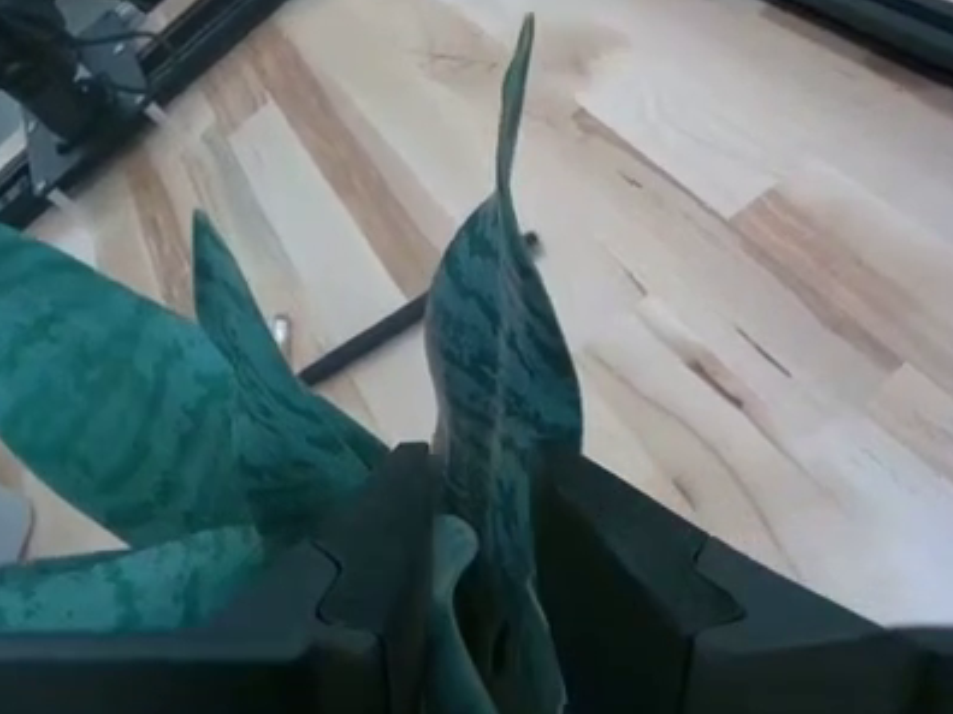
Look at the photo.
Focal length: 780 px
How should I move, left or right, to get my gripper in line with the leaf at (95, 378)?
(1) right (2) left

2

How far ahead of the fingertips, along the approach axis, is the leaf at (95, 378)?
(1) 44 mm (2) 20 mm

1

